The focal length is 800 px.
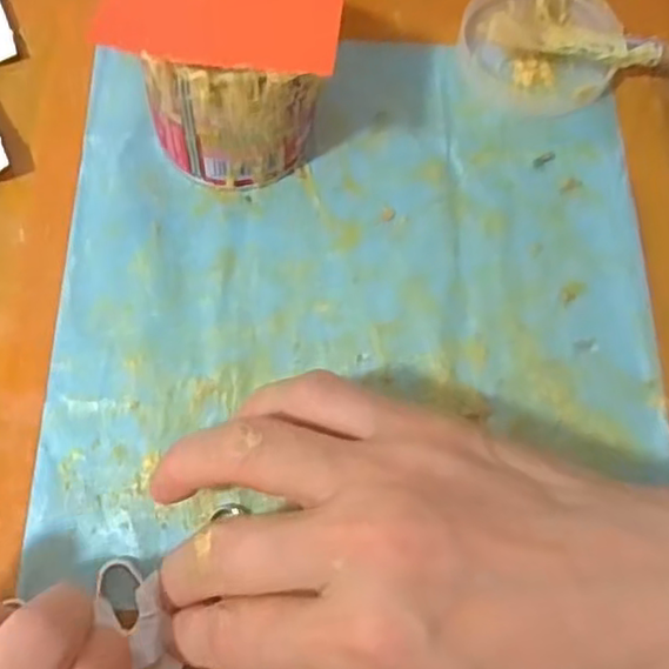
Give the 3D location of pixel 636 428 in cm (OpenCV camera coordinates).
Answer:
(10.5, 3.2, 29.4)

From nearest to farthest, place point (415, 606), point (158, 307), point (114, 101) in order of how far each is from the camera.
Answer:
1. point (415, 606)
2. point (158, 307)
3. point (114, 101)

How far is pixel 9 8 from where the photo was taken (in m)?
0.333

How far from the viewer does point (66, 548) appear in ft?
0.868

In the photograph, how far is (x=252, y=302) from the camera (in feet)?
0.992

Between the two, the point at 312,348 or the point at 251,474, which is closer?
the point at 251,474

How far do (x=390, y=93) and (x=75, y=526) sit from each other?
21.4 cm

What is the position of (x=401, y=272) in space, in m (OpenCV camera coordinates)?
(0.025, -0.024, 0.311)

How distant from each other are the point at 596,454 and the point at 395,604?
12.5 centimetres

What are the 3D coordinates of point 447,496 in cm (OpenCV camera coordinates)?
(2.8, 4.1, 20.8)

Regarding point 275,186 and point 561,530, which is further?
point 275,186

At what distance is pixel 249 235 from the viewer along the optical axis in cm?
31.1

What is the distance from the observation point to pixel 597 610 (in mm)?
202

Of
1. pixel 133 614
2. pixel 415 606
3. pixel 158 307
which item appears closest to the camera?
pixel 415 606

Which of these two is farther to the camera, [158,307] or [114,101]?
[114,101]

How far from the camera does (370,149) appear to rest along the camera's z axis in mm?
329

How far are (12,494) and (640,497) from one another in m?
0.197

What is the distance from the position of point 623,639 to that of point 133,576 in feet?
0.480

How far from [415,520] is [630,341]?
14.4cm

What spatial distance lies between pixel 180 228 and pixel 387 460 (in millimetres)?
140

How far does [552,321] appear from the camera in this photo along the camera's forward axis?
30.9 centimetres

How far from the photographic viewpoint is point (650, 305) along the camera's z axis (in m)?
0.312

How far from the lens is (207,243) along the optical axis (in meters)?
0.307
